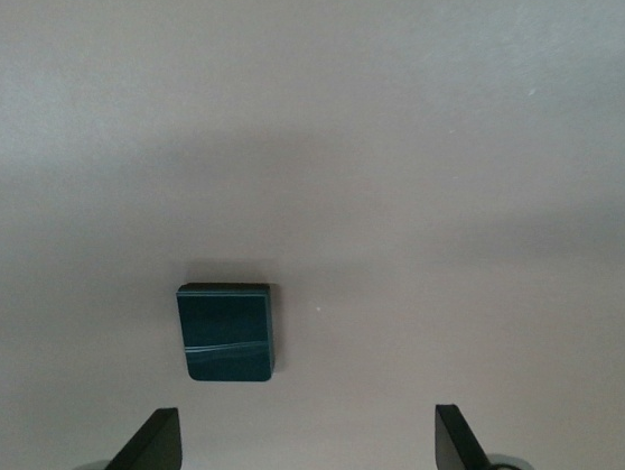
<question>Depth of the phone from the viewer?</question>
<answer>Roughly 13.4 inches.</answer>
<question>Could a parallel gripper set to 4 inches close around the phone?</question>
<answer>yes</answer>
